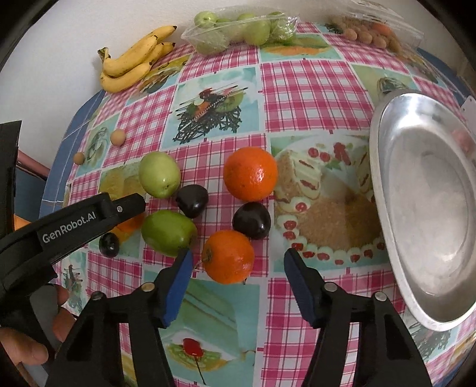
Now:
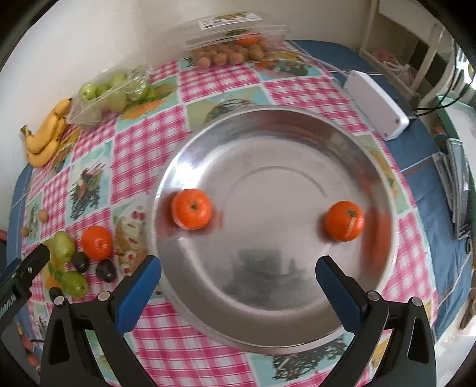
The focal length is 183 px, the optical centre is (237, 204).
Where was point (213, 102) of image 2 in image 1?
[378, 73]
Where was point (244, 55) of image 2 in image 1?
[386, 43]
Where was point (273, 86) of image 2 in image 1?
[420, 82]
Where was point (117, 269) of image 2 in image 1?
[271, 221]
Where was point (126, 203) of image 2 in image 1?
[296, 136]
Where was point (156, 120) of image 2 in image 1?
[319, 65]
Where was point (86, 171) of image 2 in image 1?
[210, 91]
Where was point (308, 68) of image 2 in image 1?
[436, 77]
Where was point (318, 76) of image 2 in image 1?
[445, 88]
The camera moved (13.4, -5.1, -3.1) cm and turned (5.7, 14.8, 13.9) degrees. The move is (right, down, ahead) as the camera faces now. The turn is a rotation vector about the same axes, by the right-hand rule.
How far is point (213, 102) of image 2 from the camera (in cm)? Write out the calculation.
Match in image 1: (378, 73)
Lens distortion: too large to triangulate
Depth ≈ 22.7 cm
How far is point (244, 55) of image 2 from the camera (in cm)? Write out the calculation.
Match in image 1: (386, 43)
Lens distortion: too large to triangulate
Depth ≈ 25.2 cm
